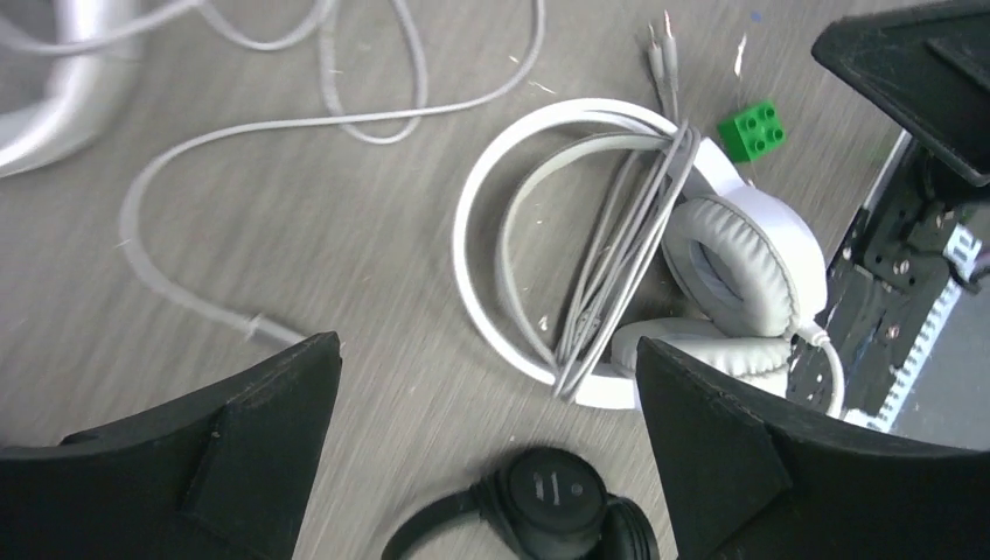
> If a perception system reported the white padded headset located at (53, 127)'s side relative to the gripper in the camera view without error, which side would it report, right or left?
left
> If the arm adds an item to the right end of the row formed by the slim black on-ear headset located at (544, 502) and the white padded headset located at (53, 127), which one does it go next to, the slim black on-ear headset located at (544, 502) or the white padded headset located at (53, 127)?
the slim black on-ear headset
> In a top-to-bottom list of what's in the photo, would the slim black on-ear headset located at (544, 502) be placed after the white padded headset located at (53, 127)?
yes
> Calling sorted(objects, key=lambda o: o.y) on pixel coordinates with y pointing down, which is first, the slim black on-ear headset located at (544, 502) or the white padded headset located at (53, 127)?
the white padded headset
